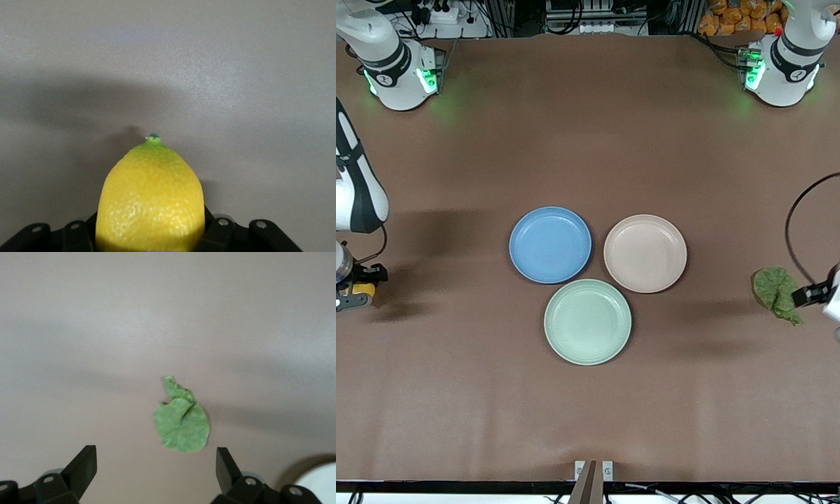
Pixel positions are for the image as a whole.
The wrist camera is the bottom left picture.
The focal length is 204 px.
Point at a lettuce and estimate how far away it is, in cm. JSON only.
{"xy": [181, 421], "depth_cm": 38.7}
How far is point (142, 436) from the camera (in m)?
0.408
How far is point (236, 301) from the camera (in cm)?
33.9
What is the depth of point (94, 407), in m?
0.413
